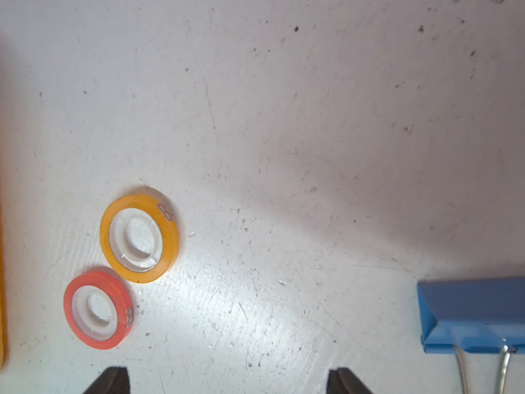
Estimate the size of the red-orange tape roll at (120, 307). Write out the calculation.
Physical size ≈ 5.3 cm
Opposite edges: (78, 276), (120, 342)
Size in the image = sqrt((120 - 78)^2 + (342 - 276)^2) = 78 px
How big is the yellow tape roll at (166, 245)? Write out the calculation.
Physical size ≈ 5.3 cm
Opposite edges: (112, 203), (164, 272)
Size in the image = sqrt((164 - 112)^2 + (272 - 203)^2) = 86 px
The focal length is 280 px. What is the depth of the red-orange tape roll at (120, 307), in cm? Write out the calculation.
Depth = focal length * physical size / size in the image = 280 * 5.3 / 78 = 19.0 cm
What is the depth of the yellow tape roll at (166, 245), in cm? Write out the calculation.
Depth = focal length * physical size / size in the image = 280 * 5.3 / 86 = 17.3 cm
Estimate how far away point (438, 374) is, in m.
0.151
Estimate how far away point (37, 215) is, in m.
0.205
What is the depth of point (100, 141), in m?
0.180
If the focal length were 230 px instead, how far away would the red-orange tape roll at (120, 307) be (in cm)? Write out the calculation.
Depth = focal length * physical size / size in the image = 230 * 5.3 / 78 = 15.6 cm
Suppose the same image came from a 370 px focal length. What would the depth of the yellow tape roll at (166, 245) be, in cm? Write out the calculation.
Depth = focal length * physical size / size in the image = 370 * 5.3 / 86 = 22.8 cm
